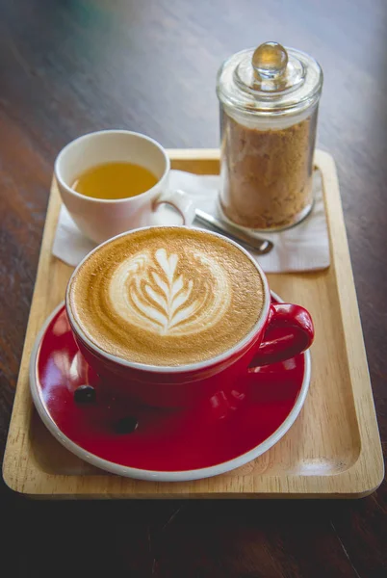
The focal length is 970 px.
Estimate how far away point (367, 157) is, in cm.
74.0
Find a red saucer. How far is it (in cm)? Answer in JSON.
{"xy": [161, 429], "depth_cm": 53.1}
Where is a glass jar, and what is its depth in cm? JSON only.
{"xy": [267, 135], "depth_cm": 62.1}
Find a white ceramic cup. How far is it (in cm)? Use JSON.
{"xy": [119, 209], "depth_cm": 62.0}
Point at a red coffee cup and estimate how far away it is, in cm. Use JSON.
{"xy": [206, 374], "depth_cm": 49.9}
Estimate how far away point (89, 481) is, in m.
0.52
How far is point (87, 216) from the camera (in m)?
0.63
